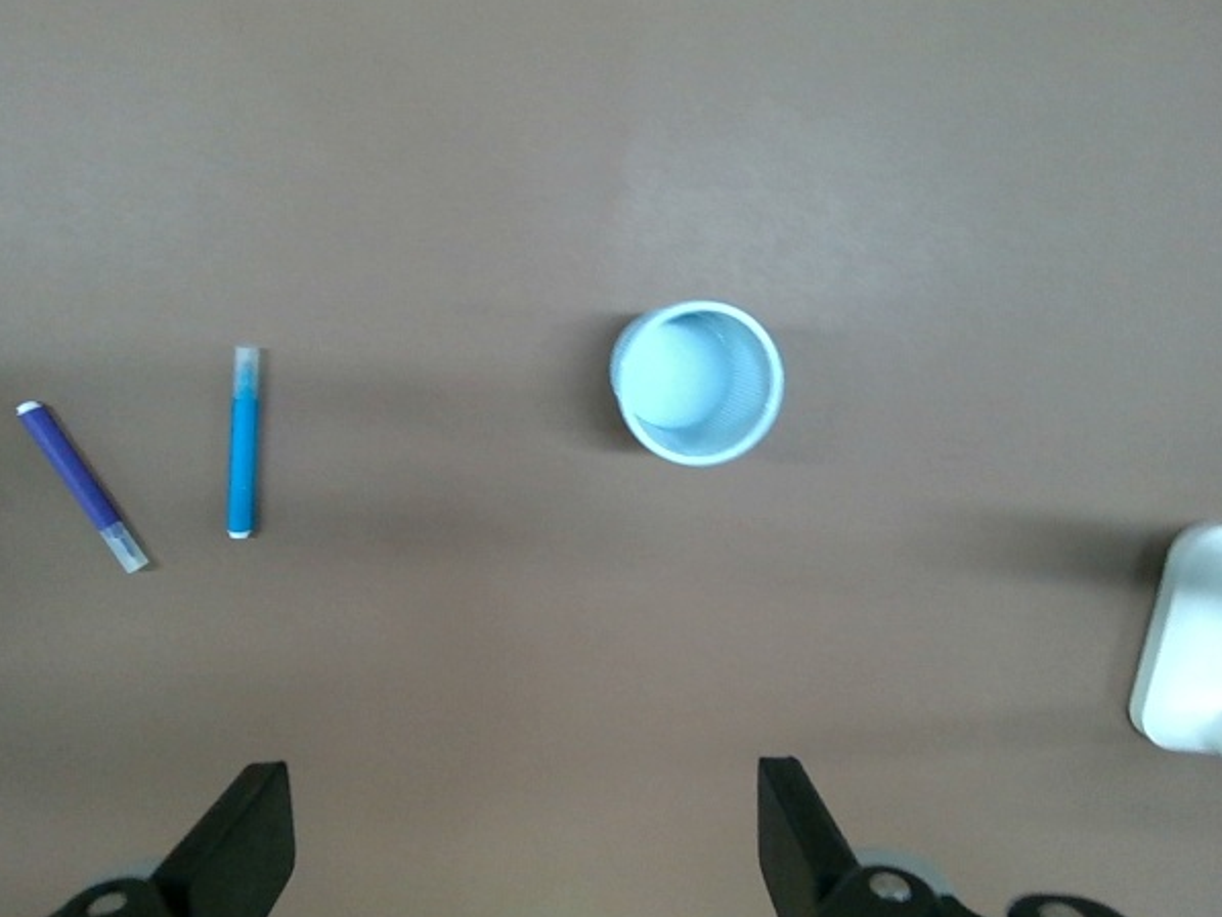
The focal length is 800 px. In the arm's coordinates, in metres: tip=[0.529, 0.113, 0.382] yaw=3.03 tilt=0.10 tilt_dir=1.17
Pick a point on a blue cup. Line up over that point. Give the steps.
Blue cup: pixel (699, 379)
Where the gripper would land: (573, 451)
Error right in the image ≈ 0.083 m
Error up in the image ≈ 0.049 m
Image right, in the arm's axes = (cos(yaw), sin(yaw)) = (cos(3.03), sin(3.03)) = (-0.994, 0.111)
Image up, in the arm's axes = (-sin(yaw), cos(yaw)) = (-0.111, -0.994)
Move = error right · image right + error up · image up = 0.083 · (-0.994, 0.111) + 0.049 · (-0.111, -0.994) = (-0.088, -0.039) m
Target = tip + move = (0.529, 0.113) + (-0.088, -0.039) = (0.441, 0.074) m
Distance to move = √((-0.088)² + (-0.039)²) = 0.096 m
Already lined up (within 0.02 m)? 0.096 ≥ 0.02, so no
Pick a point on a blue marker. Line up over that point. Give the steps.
Blue marker: pixel (242, 445)
Where the gripper would land: (573, 451)
Error right in the image ≈ -0.221 m
Error up in the image ≈ 0.007 m
Image right, in the arm's axes = (cos(yaw), sin(yaw)) = (cos(3.03), sin(3.03)) = (-0.994, 0.111)
Image up, in the arm's axes = (-sin(yaw), cos(yaw)) = (-0.111, -0.994)
Move = error right · image right + error up · image up = -0.221 · (-0.994, 0.111) + 0.007 · (-0.111, -0.994) = (0.219, -0.031) m
Target = tip + move = (0.529, 0.113) + (0.219, -0.031) = (0.748, 0.082) m
Distance to move = √(0.219² + (-0.031)²) = 0.221 m
Already lined up (within 0.02 m)? 0.221 ≥ 0.02, so no
